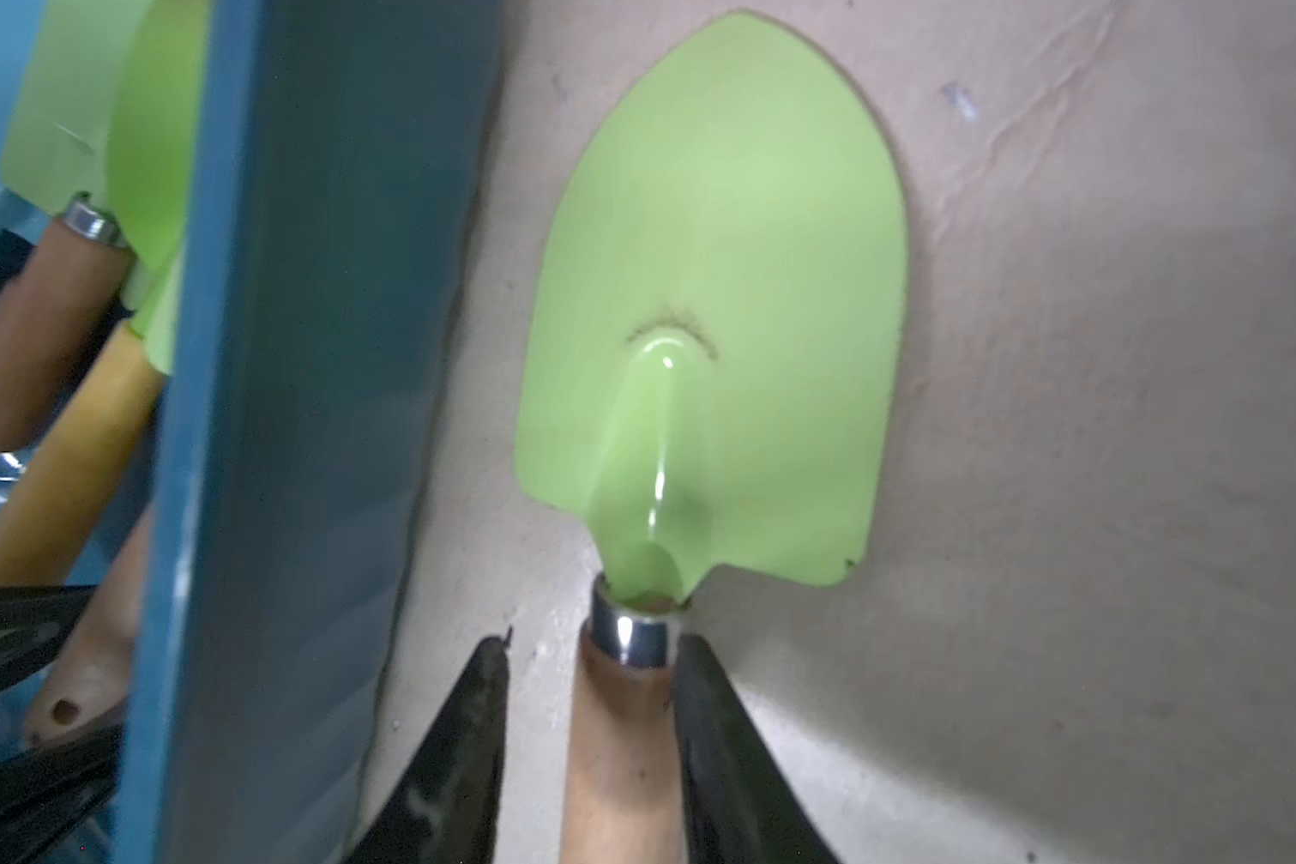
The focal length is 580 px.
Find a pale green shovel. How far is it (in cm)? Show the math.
Location: (714, 303)
Endpoints: (537, 284), (900, 343)
Apparent size = √((900 − 537)² + (343 − 284)²) = 368 px
True size ≈ 7.0 cm
Depth = focal length × true size ÷ apparent size = 580 × 7.0 ÷ 368 = 11.0 cm
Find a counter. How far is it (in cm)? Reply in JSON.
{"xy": [1160, 466], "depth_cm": 8.7}
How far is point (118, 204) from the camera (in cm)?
18.1
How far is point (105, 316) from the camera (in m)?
0.205
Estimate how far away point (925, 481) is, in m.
0.101
